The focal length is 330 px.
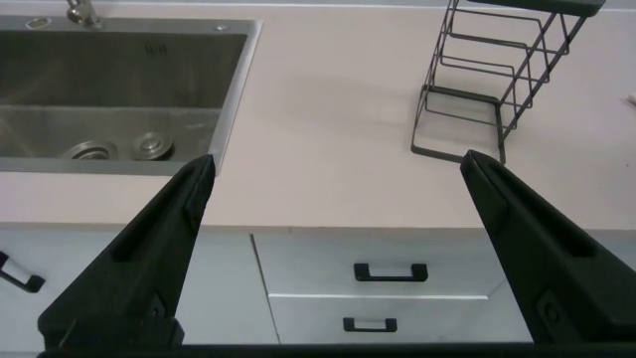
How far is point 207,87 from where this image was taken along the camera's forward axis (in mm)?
674

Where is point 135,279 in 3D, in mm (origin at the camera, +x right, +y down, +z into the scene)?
(-40, 21, 71)

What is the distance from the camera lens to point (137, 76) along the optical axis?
662 mm

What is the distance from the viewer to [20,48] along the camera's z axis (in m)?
0.62

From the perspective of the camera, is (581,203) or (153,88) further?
(153,88)

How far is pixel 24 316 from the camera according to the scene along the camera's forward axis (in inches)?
22.52

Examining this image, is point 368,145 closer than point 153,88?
Yes

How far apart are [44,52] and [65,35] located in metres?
0.06

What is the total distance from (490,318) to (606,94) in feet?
1.43

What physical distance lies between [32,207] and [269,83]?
335mm

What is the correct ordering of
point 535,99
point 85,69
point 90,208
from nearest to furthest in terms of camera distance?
point 90,208 < point 535,99 < point 85,69

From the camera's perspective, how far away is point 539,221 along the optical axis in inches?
3.51

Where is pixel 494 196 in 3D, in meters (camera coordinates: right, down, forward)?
(0.057, 0.004, 0.104)

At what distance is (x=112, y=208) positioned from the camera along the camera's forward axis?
13.52 inches

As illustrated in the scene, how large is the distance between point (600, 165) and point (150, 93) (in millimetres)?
784

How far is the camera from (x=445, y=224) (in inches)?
13.21

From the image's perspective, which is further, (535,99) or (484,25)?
(484,25)

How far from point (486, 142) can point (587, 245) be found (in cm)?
38.6

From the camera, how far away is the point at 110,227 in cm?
33.3

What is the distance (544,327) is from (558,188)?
37.2cm

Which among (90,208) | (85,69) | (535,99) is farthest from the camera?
(85,69)

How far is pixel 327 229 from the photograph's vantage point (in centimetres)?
33.5

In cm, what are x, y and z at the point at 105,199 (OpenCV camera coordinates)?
(-23.0, 1.8, 35.1)
